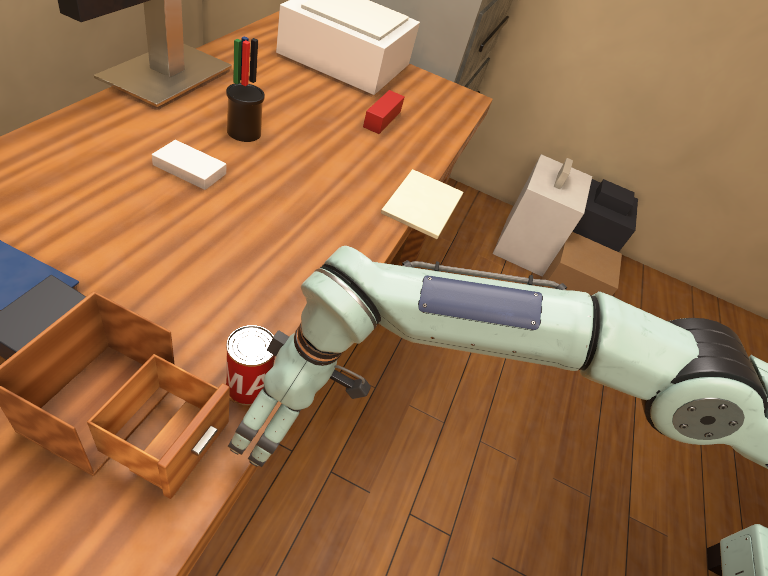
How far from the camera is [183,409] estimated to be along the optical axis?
718 mm

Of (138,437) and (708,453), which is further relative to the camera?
(708,453)

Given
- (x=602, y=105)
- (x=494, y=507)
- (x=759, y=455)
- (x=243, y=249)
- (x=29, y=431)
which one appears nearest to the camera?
(x=759, y=455)

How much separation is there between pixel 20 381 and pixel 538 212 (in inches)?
76.26

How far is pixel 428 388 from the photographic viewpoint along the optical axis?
1798 millimetres

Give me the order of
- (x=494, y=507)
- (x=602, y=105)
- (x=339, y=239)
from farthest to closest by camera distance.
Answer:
1. (x=602, y=105)
2. (x=494, y=507)
3. (x=339, y=239)

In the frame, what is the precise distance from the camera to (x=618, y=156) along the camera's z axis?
7.665 feet

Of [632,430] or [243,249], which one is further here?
[632,430]

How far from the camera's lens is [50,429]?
594 mm

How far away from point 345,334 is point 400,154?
0.893 m

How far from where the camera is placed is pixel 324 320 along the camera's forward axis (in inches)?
20.82

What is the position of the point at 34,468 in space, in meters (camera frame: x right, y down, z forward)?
(-0.438, 0.226, 0.643)

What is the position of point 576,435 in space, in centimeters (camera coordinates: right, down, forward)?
(67.9, 52.0, 180.9)

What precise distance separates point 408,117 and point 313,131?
1.028 feet

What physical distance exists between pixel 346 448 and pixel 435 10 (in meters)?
1.411

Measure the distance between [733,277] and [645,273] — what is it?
391 mm

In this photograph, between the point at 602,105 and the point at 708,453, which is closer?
the point at 708,453

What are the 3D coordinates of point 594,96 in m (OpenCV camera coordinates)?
(0.911, -0.829, 2.221)

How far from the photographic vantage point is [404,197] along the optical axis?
1189mm

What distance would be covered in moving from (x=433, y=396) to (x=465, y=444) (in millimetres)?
193

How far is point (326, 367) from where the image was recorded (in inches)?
23.67

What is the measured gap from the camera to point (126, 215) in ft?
3.171

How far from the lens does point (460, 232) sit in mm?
2441
